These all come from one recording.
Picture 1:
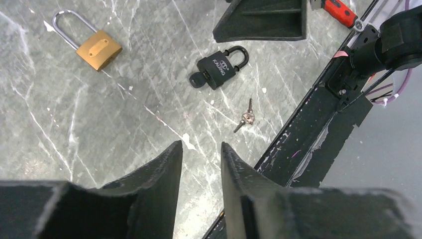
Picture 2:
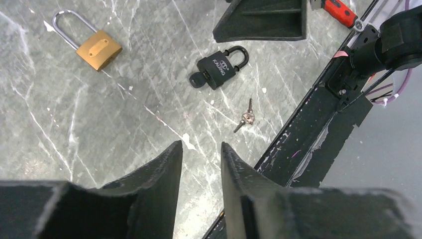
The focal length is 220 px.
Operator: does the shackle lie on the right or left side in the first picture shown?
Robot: Left
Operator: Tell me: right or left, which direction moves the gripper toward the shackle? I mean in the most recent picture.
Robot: Left
